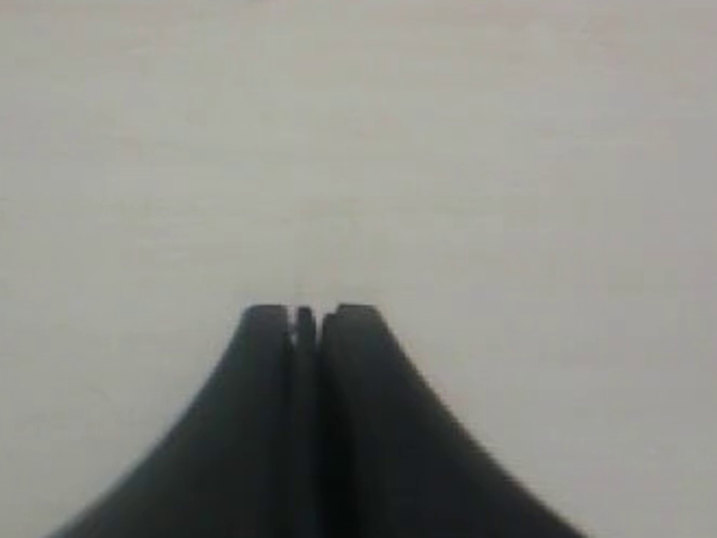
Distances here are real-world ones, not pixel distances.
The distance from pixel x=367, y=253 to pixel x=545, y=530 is 32.9 cm.
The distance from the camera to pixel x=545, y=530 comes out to 7.8 cm.
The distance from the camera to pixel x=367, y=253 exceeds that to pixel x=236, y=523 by 33.2 cm.
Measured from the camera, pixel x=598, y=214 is 43.0 cm away.
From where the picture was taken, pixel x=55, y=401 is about 34.7 cm away.
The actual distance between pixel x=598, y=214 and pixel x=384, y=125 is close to 10.3 cm.
